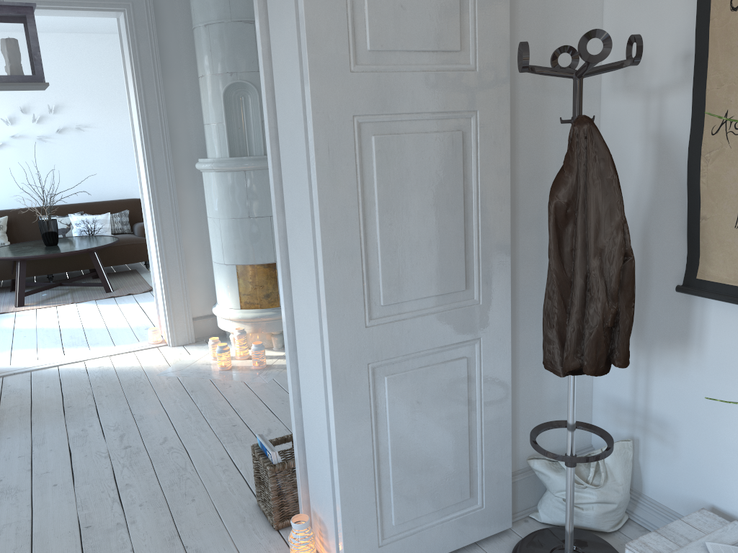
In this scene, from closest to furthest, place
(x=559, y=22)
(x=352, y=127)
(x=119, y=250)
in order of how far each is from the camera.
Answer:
(x=352, y=127), (x=559, y=22), (x=119, y=250)

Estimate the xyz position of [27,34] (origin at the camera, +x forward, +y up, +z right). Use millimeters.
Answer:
(2585, 1026, -1381)

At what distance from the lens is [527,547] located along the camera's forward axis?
2.17m

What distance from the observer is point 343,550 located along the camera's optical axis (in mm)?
1993

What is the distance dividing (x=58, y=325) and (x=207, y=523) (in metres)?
3.69

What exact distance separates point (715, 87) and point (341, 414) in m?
1.44

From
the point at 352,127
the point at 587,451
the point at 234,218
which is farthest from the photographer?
the point at 234,218

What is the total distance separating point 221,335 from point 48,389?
1.28 metres

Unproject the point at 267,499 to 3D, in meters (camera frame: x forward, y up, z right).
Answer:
(2.49, -0.82, -0.40)

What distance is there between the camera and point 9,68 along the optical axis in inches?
101

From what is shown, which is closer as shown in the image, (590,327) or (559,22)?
(590,327)

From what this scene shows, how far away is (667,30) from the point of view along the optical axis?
199 cm

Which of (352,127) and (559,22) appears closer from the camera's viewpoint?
(352,127)

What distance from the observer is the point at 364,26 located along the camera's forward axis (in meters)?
1.72

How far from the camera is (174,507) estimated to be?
2.61 metres

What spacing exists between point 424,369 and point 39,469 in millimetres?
2063

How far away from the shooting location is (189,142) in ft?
14.9

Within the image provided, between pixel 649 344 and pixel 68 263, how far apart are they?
256 inches

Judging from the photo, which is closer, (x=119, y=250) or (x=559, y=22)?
(x=559, y=22)

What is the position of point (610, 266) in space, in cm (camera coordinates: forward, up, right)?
(173, 6, 65)

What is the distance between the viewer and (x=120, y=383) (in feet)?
13.3

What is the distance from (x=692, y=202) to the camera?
1.97 meters

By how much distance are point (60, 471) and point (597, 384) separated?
7.94 feet
